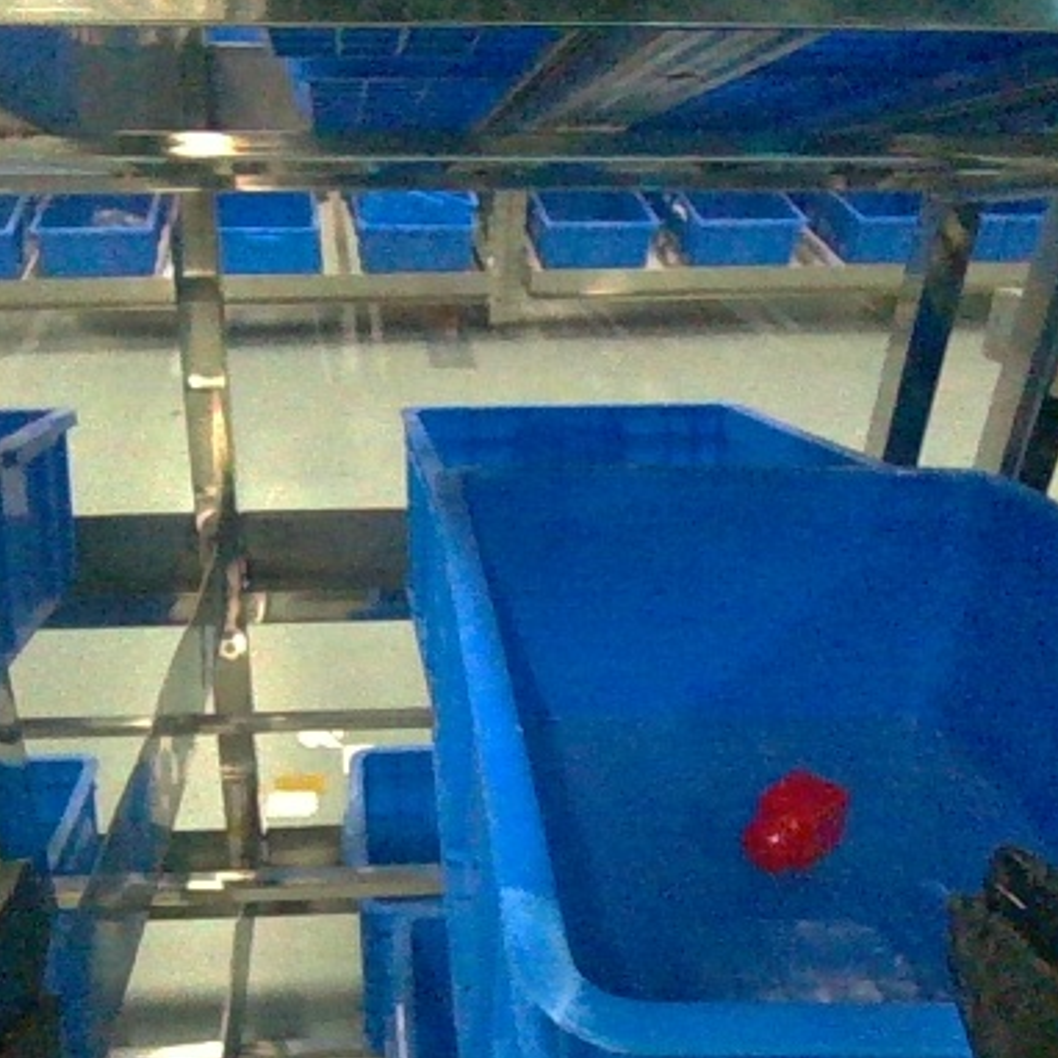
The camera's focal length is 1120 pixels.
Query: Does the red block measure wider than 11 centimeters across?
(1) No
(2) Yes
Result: 1
